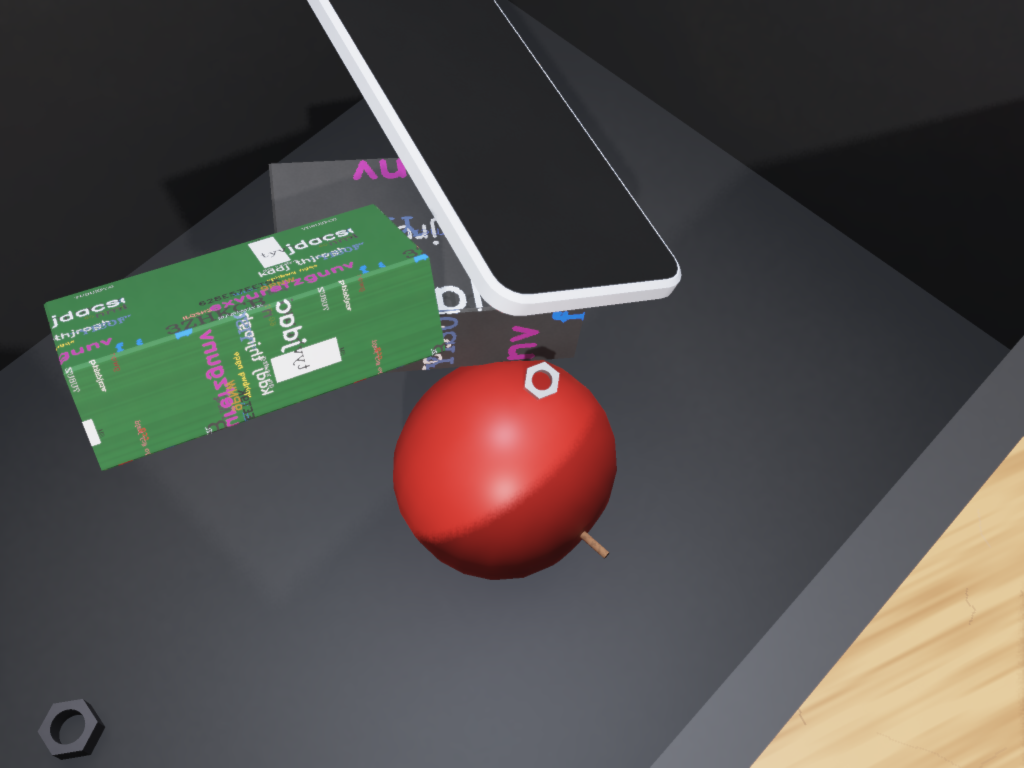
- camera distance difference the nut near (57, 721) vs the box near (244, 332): 8.9cm.
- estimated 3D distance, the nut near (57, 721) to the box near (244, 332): 16.9cm.
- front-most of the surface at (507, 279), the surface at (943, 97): The surface at (507, 279).
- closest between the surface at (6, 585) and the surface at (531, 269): The surface at (531, 269).
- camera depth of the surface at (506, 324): 34.5cm.
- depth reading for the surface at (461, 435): 34.2cm.
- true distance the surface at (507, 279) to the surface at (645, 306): 13.8cm.
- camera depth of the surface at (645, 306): 44.6cm.
